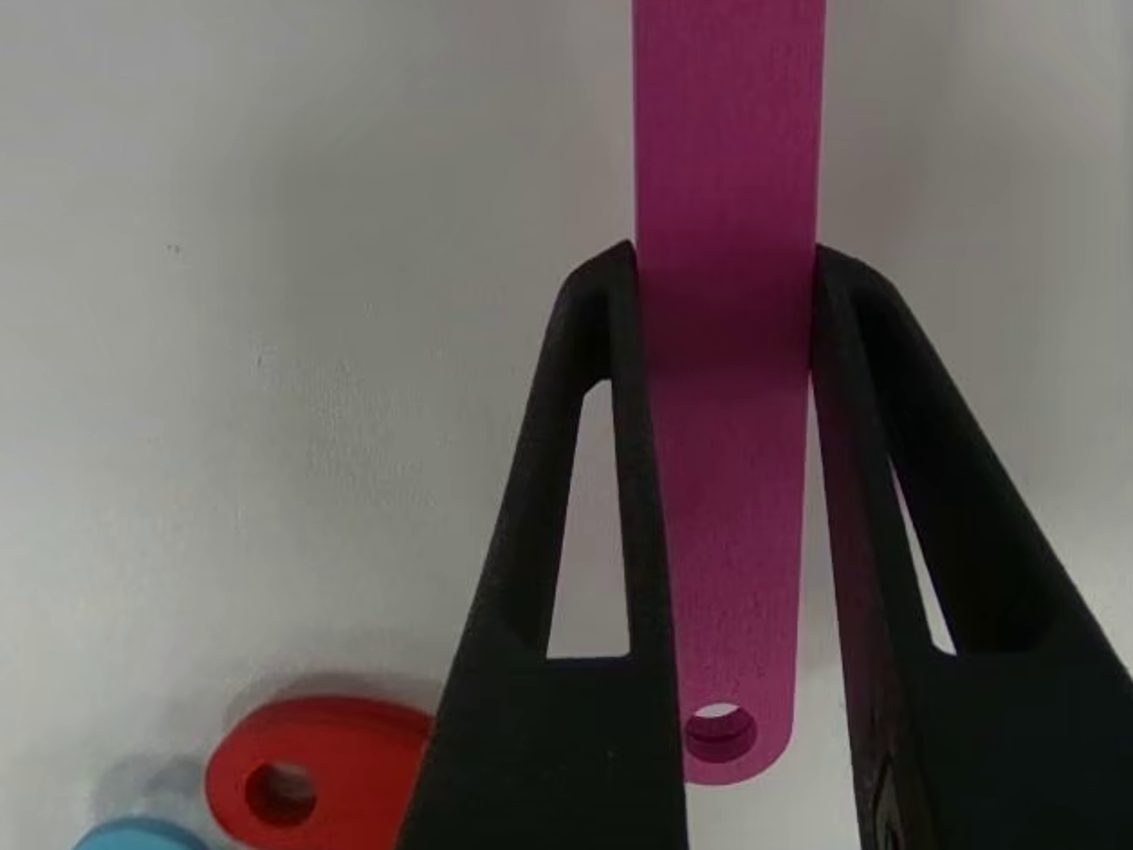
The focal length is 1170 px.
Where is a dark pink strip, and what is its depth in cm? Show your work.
Location: (733, 58)
Endpoints: (635, 240), (816, 240)
Size in pixels = 816 − 635 = 181 px
Real size ≈ 1.8 cm
Depth = focal length × real size / size in pixels = 1170 × 1.8 / 181 = 11.6 cm
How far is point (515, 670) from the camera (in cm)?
7.9
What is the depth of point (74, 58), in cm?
14.9
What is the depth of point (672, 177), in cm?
11.2
